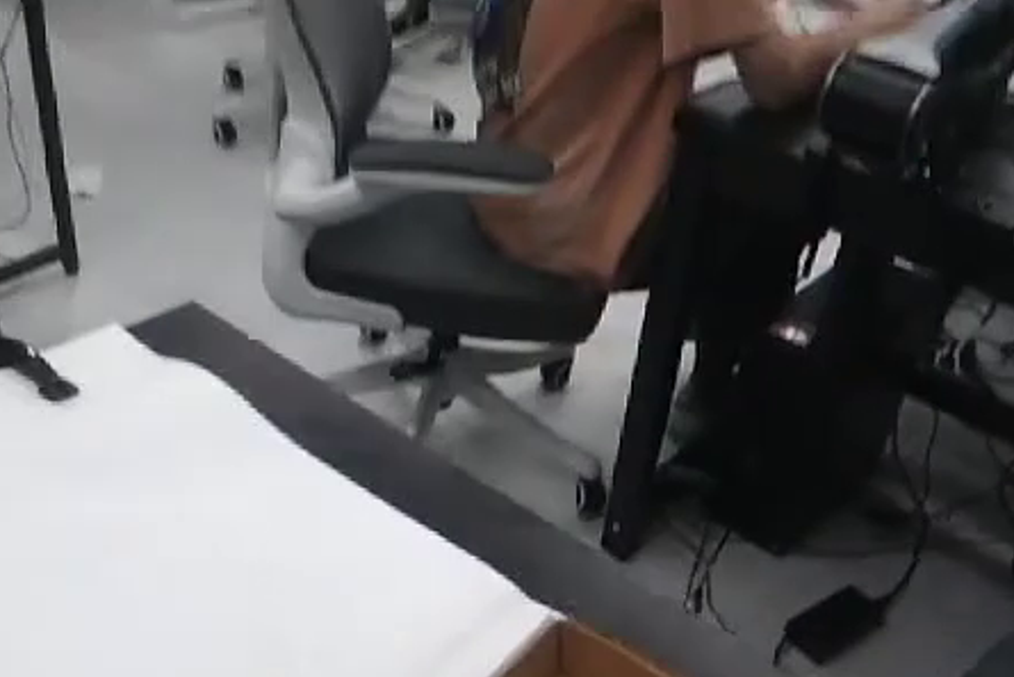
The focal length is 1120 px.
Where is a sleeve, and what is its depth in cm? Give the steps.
Pixel: (714, 14)
Endpoints: (662, 20), (771, 11)
Size in pixels = √((771 − 662)² + (20 − 11)²) = 109 px
True size ≈ 13.1 cm
Depth = focal length × true size ÷ size in pixels = 1120 × 13.1 ÷ 109 = 134.6 cm
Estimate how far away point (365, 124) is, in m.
1.597
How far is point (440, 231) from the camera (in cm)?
171.0
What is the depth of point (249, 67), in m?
3.152
